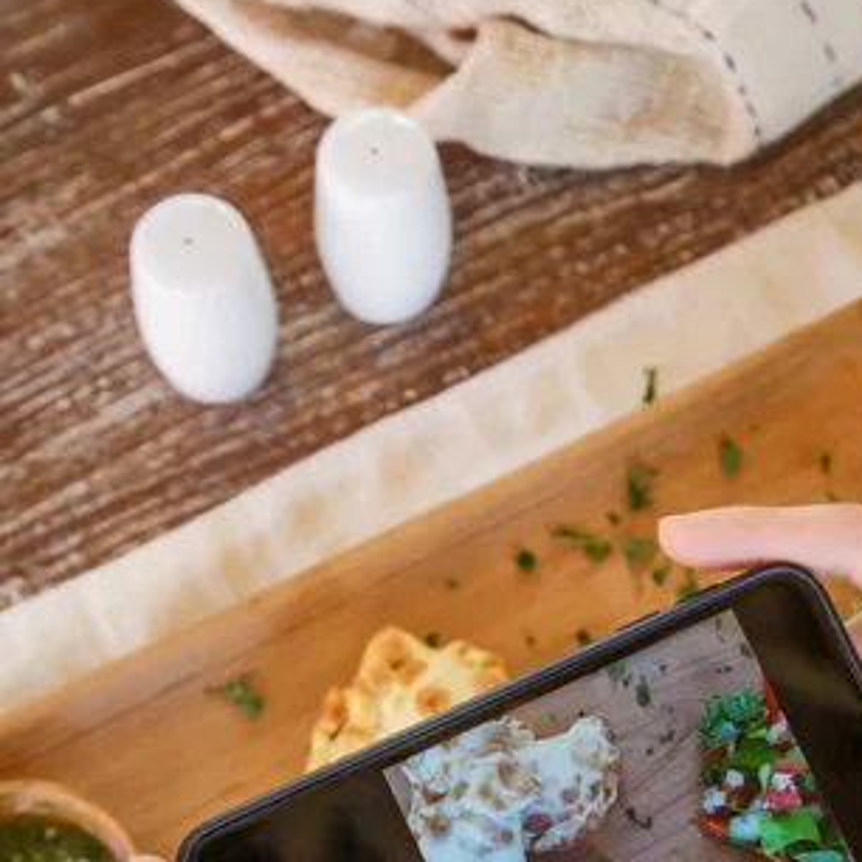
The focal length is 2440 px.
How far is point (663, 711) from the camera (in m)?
0.541
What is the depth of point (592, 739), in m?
0.537
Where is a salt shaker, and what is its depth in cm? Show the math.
Pixel: (381, 215)
Edges: (370, 108), (392, 322)
Span in the image = √((392 - 370)² + (322 - 108)²) = 215 px
Actual span ≈ 5.5 cm
Depth = focal length × actual span / span in the image = 2440 × 5.5 / 215 = 62.4 cm
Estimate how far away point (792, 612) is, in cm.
54.0
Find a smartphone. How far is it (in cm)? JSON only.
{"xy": [567, 843], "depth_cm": 53.0}
